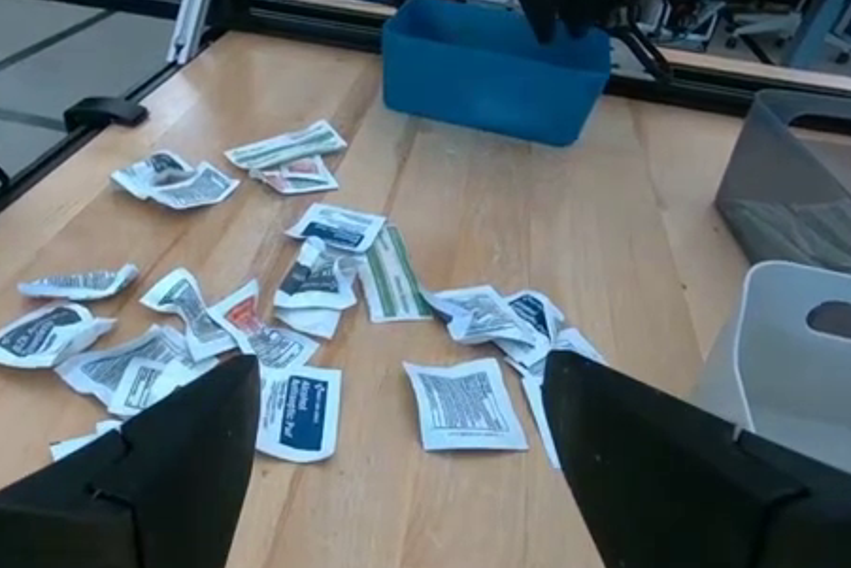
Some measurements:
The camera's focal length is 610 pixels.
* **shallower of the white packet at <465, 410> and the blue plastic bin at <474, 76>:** white packet
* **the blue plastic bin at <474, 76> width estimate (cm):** 17.5
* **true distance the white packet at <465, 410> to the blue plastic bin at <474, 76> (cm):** 30.9
